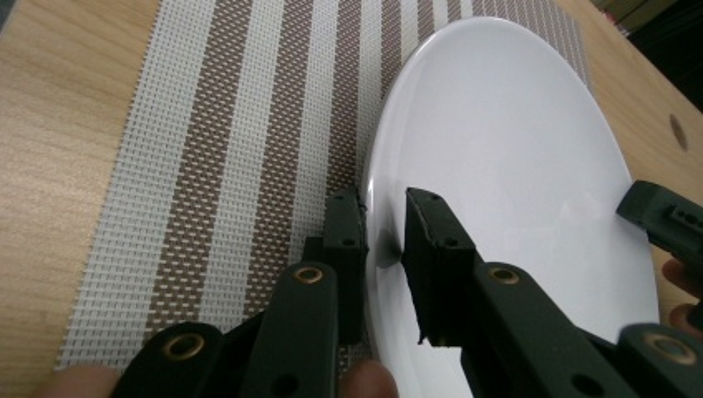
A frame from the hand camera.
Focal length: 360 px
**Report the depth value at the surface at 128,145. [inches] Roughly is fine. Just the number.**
4

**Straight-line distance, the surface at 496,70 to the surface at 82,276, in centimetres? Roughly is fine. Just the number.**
17

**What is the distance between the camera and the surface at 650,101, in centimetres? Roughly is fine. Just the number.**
39

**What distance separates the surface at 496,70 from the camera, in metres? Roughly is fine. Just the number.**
0.17

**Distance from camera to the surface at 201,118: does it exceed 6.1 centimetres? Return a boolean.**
true

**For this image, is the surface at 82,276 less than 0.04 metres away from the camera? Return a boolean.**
false

